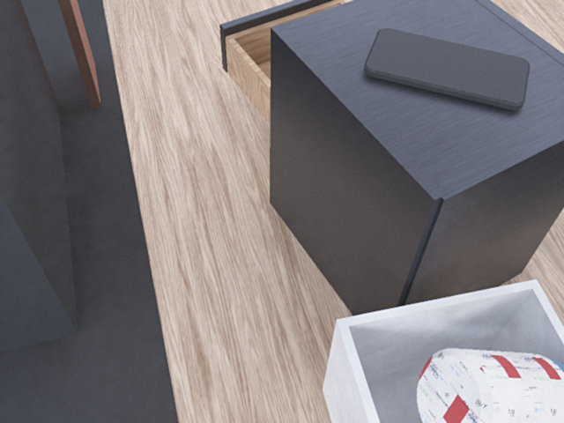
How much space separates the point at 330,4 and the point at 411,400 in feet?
1.781

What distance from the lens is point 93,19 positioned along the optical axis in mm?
2159

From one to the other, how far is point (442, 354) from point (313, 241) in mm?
296

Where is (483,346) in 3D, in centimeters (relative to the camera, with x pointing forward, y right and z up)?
(66.2, 22.4, -15.0)

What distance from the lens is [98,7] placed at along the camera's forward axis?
220.6cm

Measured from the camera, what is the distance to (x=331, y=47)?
595 mm

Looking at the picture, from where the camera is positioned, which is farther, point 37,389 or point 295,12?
point 37,389

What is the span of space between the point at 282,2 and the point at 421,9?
554mm

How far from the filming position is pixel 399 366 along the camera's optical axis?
0.649 meters

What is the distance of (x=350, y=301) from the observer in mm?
723

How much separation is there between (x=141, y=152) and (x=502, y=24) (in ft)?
1.734

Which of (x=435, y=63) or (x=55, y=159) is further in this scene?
(x=55, y=159)

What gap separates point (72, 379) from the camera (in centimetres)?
133.9

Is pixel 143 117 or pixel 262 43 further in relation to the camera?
pixel 143 117

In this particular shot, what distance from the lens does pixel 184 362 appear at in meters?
0.692

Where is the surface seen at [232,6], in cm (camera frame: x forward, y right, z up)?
(112.7, -9.4, 38.8)

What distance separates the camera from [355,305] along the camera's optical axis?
0.713 meters
